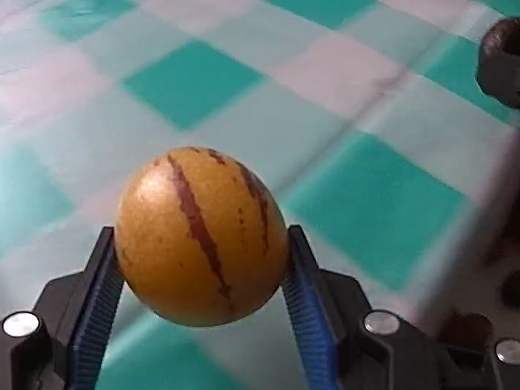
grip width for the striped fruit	40 mm.
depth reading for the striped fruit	95 mm.
